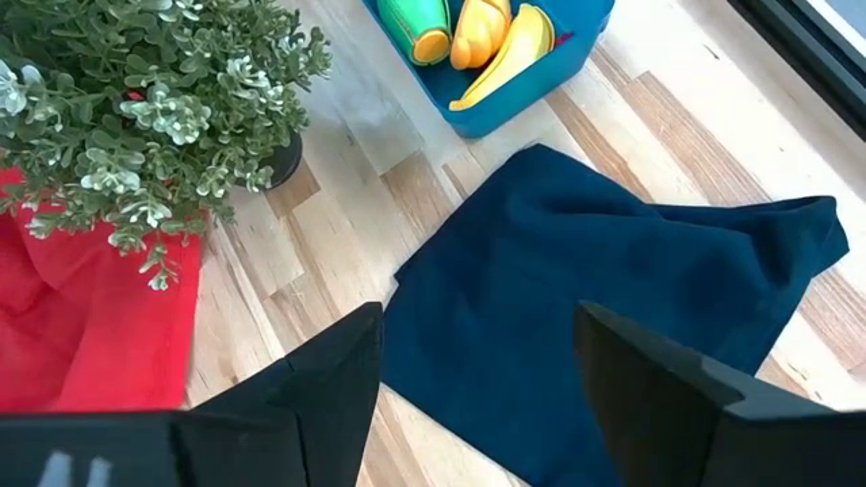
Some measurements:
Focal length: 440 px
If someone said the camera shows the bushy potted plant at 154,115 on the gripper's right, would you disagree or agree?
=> disagree
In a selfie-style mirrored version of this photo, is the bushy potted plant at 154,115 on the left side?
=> no
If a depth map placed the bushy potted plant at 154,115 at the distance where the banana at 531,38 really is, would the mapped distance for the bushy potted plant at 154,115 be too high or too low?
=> too high
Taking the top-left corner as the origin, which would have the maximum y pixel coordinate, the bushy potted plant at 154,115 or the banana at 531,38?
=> the bushy potted plant
